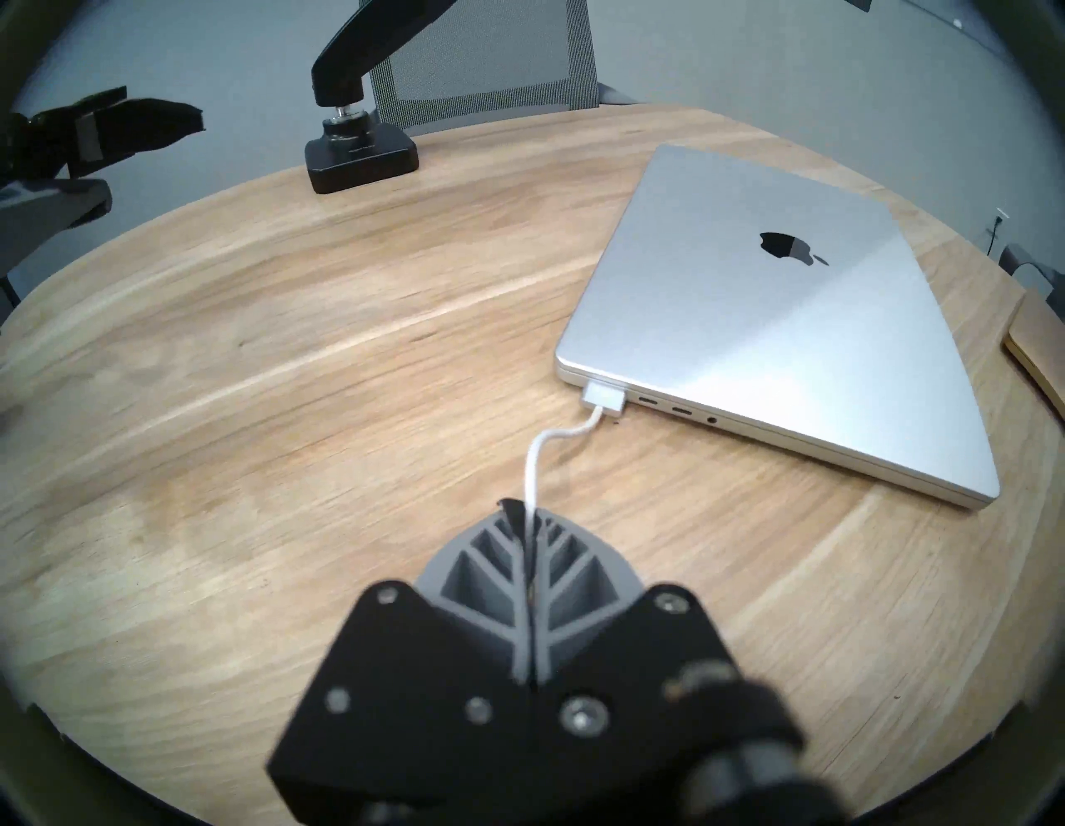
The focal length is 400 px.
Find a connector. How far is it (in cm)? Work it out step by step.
Position in the image: (608, 397)
Opposite edges: (582, 391), (624, 405)
Span in pixels = sqrt((624 - 582)^2 + (405 - 391)^2) = 44 px
Actual span: about 1.8 cm
Depth = focal length * actual span / span in pixels = 400 * 1.8 / 44 = 16.4 cm
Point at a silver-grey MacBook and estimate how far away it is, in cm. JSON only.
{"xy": [759, 302], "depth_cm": 20.5}
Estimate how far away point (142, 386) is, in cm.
19.2
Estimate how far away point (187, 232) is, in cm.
30.1
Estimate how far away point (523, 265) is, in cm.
25.3
